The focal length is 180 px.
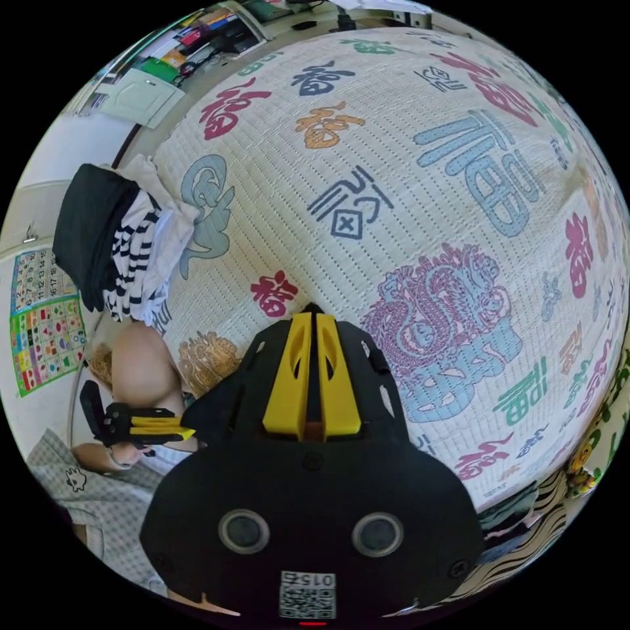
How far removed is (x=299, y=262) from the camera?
17.1 cm

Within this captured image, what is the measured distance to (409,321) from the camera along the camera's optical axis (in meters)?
0.159

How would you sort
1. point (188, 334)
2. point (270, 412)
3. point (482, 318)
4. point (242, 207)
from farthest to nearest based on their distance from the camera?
point (188, 334) > point (242, 207) > point (482, 318) > point (270, 412)

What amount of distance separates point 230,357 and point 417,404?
0.236 meters

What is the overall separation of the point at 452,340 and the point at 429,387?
55 mm

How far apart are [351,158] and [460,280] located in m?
0.152

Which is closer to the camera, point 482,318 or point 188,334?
point 482,318

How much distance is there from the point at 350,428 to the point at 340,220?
0.520 feet

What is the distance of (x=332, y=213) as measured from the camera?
0.152m

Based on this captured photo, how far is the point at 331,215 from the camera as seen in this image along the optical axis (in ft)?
0.501

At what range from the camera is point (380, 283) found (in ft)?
0.518

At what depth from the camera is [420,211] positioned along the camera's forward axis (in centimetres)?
13.2

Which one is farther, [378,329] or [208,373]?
[208,373]

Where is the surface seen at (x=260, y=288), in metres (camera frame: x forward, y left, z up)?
(0.187, 0.059, 0.033)

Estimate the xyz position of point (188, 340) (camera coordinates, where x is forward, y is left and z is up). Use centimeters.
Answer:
(23.8, 19.4, -3.2)

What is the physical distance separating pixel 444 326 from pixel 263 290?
184mm

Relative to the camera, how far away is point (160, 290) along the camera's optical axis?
0.210 m

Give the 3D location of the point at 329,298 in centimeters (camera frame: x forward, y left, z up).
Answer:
(17.3, -1.2, 2.0)

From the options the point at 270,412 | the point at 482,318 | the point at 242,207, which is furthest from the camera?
the point at 242,207

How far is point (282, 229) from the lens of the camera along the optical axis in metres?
0.167

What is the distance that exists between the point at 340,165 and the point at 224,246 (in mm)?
150

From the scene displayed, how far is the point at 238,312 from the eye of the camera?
0.662 feet

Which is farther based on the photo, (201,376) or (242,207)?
(201,376)
